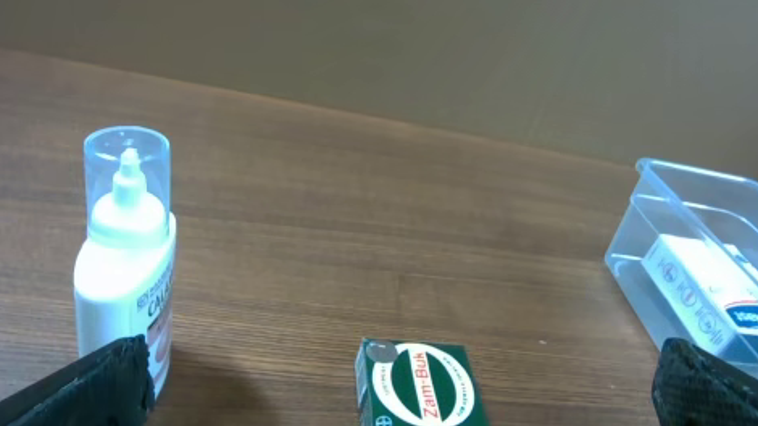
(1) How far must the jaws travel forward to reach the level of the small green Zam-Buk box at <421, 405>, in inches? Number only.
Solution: 4.4
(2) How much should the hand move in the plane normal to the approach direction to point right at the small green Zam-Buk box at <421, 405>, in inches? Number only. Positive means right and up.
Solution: [0.3, -5.6]
